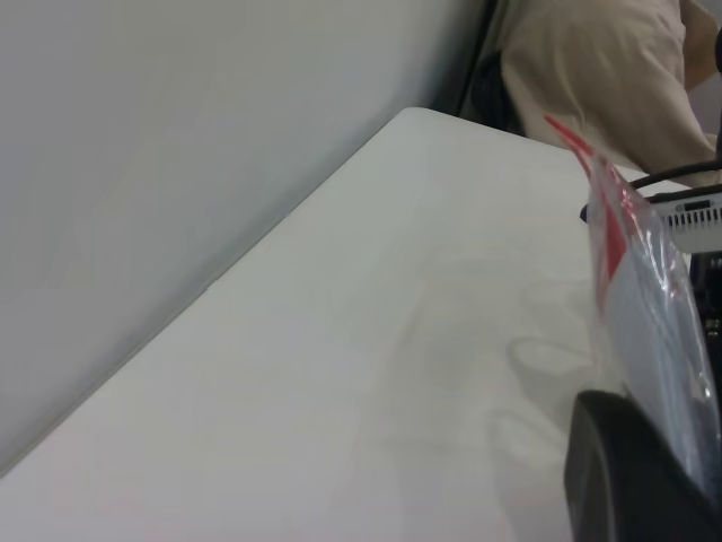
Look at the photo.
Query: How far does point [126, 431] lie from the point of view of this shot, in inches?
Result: Roughly 13.5 inches.
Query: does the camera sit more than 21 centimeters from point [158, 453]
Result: Yes.
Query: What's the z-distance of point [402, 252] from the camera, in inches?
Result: Roughly 20.7 inches.
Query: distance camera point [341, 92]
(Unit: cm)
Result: Roughly 59.9 centimeters.
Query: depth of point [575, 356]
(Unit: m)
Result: Roughly 0.460 meters.
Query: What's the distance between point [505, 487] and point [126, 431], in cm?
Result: Roughly 19.2 centimeters.
